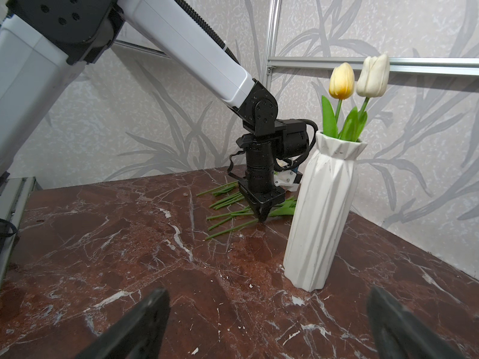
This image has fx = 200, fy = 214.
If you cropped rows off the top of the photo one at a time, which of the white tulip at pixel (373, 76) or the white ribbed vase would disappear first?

The white tulip

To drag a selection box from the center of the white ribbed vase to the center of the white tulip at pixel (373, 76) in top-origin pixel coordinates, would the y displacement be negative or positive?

Negative

